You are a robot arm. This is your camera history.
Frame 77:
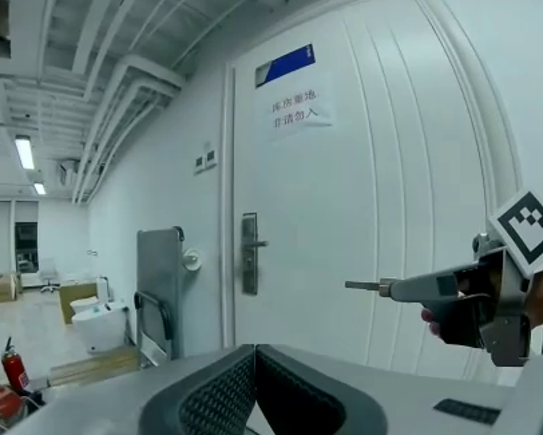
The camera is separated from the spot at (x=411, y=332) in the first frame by 46.9cm.
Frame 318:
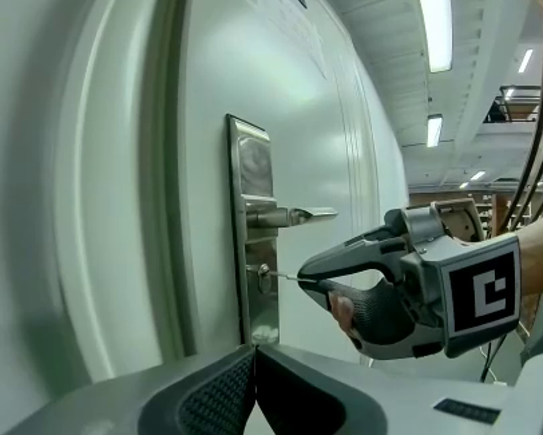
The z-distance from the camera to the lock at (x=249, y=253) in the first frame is 81.1cm.
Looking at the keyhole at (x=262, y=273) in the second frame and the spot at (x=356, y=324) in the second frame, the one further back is the keyhole at (x=262, y=273) in the second frame.
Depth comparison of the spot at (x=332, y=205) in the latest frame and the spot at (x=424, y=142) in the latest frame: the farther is the spot at (x=424, y=142) in the latest frame.
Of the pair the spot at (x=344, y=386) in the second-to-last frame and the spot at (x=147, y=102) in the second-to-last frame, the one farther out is the spot at (x=147, y=102) in the second-to-last frame.
